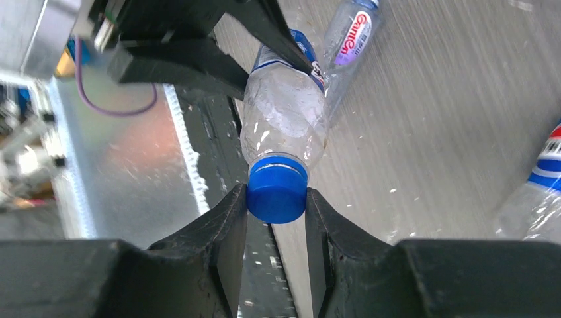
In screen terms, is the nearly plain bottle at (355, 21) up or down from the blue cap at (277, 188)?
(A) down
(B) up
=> (B) up
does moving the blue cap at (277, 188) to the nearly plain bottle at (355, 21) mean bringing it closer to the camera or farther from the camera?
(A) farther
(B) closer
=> (A) farther
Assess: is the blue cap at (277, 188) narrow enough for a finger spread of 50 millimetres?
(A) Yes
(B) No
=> (A) Yes
